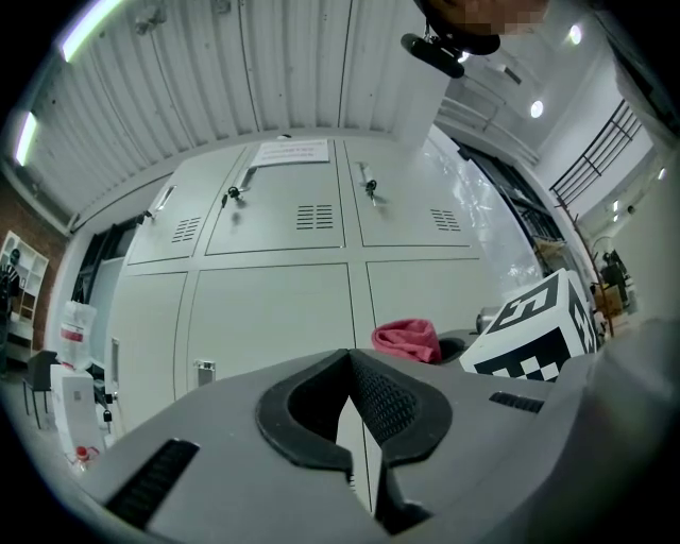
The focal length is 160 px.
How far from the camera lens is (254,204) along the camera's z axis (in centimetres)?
29.5

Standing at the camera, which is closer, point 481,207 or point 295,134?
point 481,207

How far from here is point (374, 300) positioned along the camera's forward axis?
23.5cm

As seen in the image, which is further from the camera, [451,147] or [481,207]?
[451,147]

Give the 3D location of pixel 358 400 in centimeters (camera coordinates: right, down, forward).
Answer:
(1.0, 8.5, 8.9)

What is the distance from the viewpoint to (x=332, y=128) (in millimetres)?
1144

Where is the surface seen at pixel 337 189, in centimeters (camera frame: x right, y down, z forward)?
(-1.4, -17.9, 32.8)

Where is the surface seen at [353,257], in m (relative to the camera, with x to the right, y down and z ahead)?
(0.016, -0.022, 0.262)

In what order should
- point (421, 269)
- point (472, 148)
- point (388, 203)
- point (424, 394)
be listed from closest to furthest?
1. point (424, 394)
2. point (421, 269)
3. point (388, 203)
4. point (472, 148)

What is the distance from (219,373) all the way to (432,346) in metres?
0.27

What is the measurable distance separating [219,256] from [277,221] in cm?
12.4

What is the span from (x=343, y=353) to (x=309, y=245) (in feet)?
0.66

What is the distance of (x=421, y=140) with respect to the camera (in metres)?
1.05

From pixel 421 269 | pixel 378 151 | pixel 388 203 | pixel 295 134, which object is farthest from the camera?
pixel 295 134

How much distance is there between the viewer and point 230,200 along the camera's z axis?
0.979ft

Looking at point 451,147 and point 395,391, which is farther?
point 451,147

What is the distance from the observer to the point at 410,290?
0.808 ft

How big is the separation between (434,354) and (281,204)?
1.145 ft

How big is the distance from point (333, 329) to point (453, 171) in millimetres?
814

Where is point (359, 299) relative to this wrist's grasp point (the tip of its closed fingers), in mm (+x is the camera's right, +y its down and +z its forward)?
(15, -12, 124)

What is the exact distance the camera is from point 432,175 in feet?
1.31

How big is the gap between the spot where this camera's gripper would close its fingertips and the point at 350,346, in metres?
0.11

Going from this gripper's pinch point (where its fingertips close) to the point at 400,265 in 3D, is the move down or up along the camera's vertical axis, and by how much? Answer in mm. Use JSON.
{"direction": "up", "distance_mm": 64}

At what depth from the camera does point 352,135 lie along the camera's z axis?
3.709ft

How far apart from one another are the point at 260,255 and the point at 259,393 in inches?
9.21

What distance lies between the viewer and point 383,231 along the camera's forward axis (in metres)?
0.29

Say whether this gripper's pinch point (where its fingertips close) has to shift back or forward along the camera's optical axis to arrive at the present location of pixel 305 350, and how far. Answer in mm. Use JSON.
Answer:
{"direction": "forward", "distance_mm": 88}
